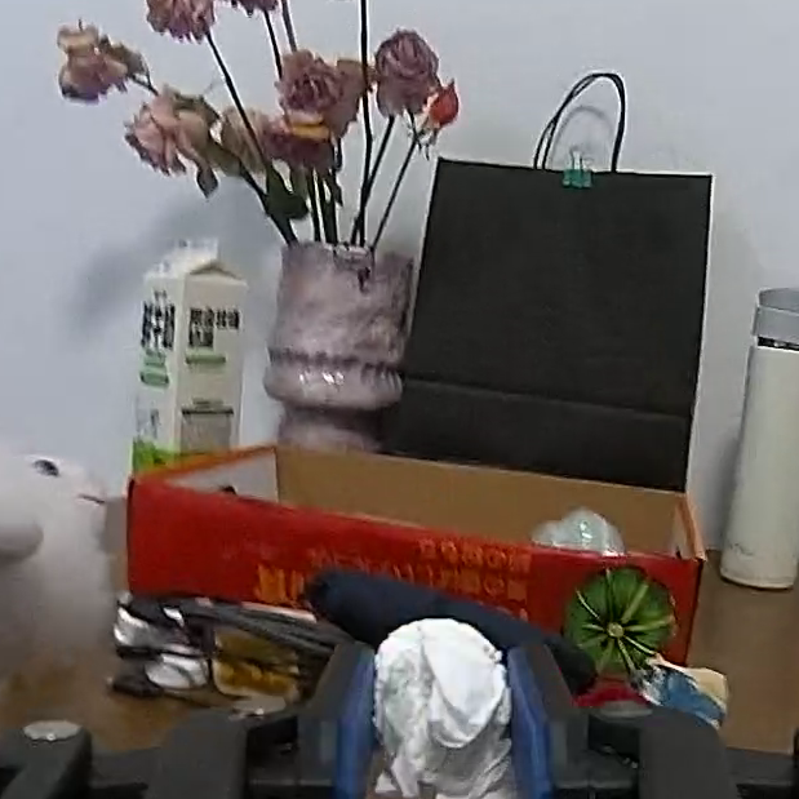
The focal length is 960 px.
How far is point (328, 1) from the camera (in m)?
0.953
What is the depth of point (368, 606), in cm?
44.2
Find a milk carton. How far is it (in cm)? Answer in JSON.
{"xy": [190, 367], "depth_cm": 80.4}
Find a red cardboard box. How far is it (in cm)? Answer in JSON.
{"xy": [240, 524], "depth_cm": 53.0}
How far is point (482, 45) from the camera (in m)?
0.910
